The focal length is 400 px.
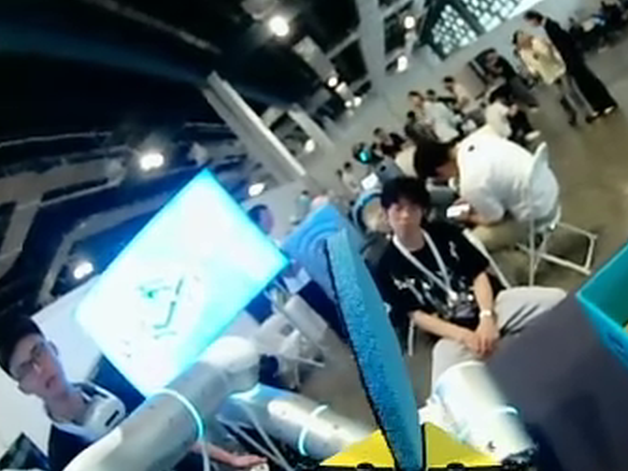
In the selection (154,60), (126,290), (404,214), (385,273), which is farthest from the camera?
(154,60)

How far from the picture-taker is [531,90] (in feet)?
18.532

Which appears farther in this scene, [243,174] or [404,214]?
[243,174]

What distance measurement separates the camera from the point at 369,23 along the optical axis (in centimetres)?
684.3

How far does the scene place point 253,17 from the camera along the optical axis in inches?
226.12

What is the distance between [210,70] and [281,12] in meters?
1.511

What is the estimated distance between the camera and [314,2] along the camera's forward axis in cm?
614.0

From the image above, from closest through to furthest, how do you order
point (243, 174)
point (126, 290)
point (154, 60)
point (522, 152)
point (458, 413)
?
point (458, 413), point (126, 290), point (522, 152), point (154, 60), point (243, 174)

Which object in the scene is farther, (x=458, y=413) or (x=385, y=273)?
(x=385, y=273)

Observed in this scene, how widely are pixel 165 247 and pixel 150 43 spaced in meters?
4.541

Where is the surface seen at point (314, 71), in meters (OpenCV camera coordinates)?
(-0.121, -3.218, 7.344)

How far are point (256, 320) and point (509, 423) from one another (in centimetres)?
465.5

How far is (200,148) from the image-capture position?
678.7 cm

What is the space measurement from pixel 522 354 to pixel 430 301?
84.9 cm

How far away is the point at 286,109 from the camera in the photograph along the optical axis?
7326 millimetres

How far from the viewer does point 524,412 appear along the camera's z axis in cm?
61.5

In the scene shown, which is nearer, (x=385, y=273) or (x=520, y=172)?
(x=385, y=273)

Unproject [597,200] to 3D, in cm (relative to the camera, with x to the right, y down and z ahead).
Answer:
(209.9, -32.3, 240.9)

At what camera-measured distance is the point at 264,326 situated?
4.801 meters

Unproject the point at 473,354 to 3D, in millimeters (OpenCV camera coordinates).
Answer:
(595, 449, 1349)

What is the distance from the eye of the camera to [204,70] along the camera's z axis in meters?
6.097

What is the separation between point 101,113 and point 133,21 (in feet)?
4.780

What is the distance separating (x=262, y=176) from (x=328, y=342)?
11.704 feet
